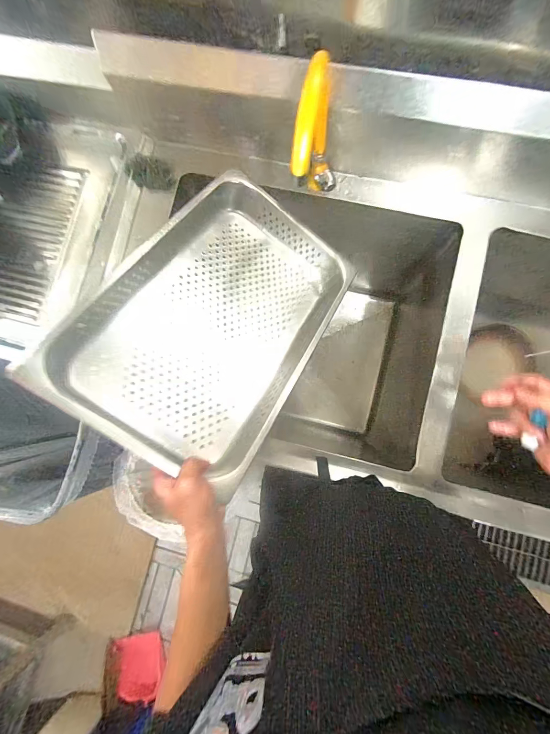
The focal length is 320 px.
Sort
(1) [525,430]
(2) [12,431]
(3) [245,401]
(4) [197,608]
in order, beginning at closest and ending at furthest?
(4) [197,608], (1) [525,430], (3) [245,401], (2) [12,431]

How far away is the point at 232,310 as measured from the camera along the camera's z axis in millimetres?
604

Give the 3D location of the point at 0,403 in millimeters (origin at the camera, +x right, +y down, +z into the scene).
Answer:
(-818, 110, 962)

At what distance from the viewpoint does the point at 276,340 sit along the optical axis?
2.044 ft

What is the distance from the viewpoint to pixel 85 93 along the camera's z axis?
0.713 m

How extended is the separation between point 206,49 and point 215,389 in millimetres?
627

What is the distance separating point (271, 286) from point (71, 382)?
389 mm

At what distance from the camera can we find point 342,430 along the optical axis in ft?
3.527

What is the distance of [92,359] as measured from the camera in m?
0.479

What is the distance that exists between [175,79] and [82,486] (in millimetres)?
932

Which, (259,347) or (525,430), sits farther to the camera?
(259,347)

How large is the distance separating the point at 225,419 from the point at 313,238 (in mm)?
413

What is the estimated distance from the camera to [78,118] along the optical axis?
754mm

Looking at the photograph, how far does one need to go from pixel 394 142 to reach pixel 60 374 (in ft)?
2.720

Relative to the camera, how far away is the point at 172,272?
561mm

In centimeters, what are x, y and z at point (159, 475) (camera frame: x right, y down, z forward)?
(-16.0, 15.0, 43.8)

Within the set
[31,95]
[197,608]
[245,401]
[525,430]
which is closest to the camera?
[197,608]

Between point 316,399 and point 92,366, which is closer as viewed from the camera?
point 92,366

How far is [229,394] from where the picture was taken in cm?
54.8

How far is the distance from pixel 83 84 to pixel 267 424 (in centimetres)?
83.4

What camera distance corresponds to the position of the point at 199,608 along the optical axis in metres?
0.371

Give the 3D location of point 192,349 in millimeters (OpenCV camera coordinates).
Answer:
(-140, -29, 541)

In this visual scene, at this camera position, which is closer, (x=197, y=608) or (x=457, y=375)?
(x=197, y=608)
